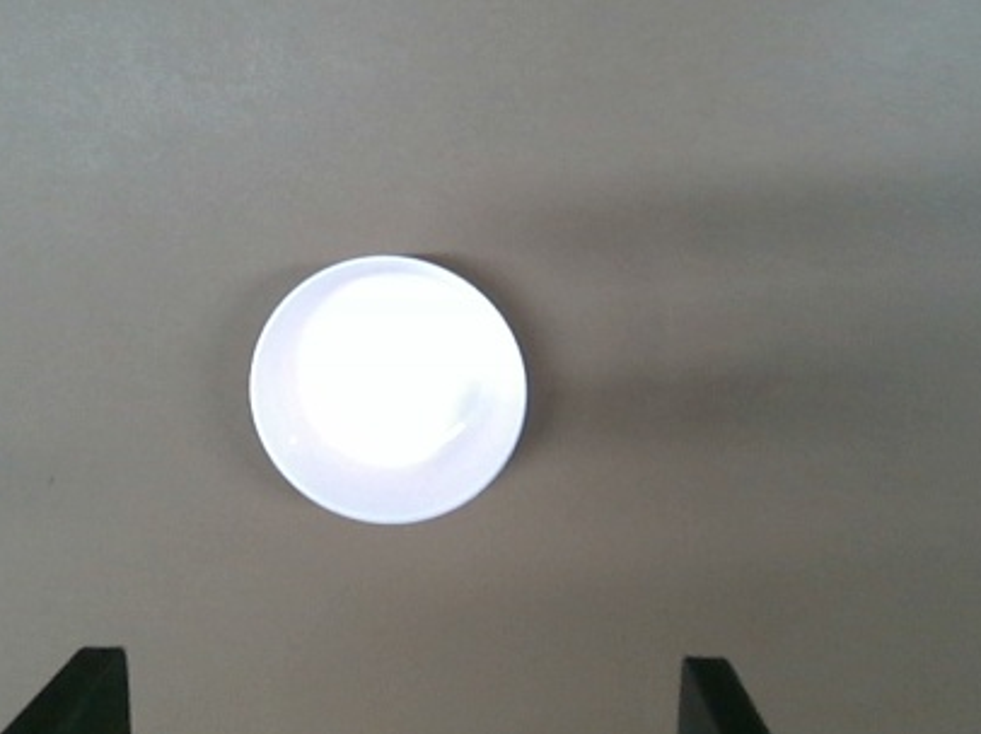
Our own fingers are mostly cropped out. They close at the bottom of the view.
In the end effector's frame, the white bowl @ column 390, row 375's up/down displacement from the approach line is 3 centimetres up.
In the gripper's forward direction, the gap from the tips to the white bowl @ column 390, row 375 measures 28 centimetres.
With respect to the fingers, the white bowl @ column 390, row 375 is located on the left.
